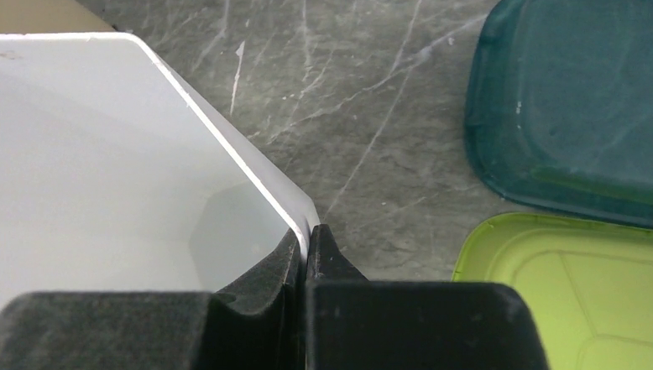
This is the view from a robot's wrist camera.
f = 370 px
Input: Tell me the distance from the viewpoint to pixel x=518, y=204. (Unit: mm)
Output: It's about 391mm away.
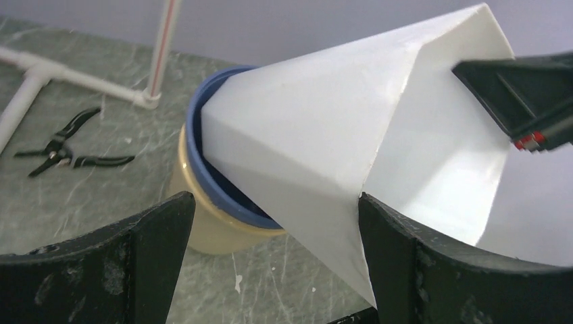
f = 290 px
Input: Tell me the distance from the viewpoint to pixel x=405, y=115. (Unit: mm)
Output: It's about 277mm away.
